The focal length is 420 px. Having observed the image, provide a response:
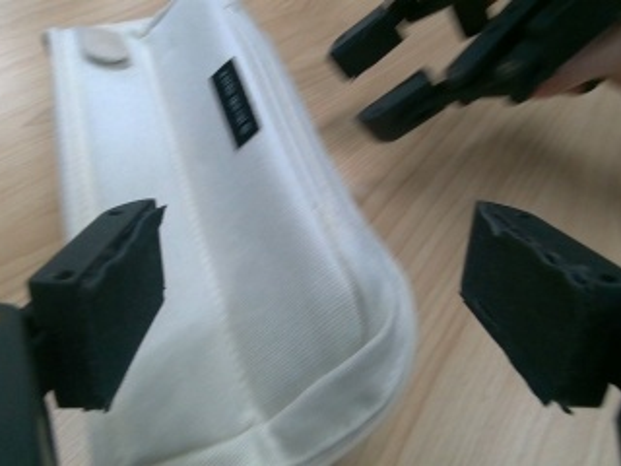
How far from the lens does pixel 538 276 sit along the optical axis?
0.080m

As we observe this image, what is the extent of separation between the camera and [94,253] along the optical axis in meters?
0.076

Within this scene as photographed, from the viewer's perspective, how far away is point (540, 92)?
0.705 feet

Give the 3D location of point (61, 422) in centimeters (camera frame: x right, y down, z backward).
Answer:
(-8.9, 6.7, -14.4)

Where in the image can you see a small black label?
(233, 101)

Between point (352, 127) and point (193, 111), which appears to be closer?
point (193, 111)

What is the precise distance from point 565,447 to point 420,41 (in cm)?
27.5

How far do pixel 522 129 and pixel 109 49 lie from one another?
0.858 ft

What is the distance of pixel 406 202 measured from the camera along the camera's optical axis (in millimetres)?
233

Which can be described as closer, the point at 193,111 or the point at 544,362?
the point at 544,362

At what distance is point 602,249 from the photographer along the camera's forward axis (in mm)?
245

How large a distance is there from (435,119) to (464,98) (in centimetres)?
8.2

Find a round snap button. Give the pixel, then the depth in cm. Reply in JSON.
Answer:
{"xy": [107, 43], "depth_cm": 22.0}

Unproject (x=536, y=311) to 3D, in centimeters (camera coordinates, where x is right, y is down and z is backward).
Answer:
(4.2, 1.5, -8.2)

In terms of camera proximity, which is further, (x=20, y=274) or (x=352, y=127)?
(x=352, y=127)

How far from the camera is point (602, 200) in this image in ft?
0.876

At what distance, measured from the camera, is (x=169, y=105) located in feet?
0.697

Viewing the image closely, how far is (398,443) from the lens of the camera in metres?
0.166

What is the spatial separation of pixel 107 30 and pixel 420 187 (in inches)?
7.72
